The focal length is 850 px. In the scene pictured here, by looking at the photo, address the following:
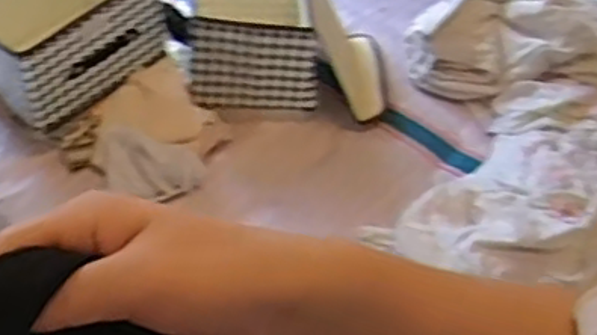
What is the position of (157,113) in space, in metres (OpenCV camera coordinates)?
(-0.212, -0.081, 1.262)

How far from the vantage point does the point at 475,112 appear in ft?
4.611

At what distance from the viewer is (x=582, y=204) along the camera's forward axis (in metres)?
1.189

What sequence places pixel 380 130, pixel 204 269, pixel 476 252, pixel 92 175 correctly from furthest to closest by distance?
1. pixel 380 130
2. pixel 92 175
3. pixel 476 252
4. pixel 204 269

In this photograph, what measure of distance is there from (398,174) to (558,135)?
0.251 meters

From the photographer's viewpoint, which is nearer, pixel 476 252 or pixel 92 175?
pixel 476 252

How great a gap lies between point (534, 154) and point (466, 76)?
7.64 inches

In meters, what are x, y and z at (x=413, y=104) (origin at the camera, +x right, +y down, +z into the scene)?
(0.187, -0.104, 1.417)

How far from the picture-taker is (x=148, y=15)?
4.044 feet

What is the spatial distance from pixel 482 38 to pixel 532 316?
3.469 ft

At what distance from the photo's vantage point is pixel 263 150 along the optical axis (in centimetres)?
126.8

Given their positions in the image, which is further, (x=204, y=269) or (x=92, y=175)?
(x=92, y=175)

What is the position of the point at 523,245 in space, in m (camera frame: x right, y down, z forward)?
(0.280, 0.096, 1.111)

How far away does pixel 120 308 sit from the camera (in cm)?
29.9

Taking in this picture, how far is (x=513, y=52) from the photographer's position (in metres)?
1.408

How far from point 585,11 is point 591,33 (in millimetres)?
45

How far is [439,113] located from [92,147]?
565 millimetres

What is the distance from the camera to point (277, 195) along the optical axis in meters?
1.236

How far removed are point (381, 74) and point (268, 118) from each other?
232 millimetres

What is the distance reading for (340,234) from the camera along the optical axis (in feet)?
4.076

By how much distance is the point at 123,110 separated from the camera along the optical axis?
1.238 metres

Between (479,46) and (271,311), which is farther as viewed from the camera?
(479,46)

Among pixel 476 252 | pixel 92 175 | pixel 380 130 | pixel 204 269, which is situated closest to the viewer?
pixel 204 269
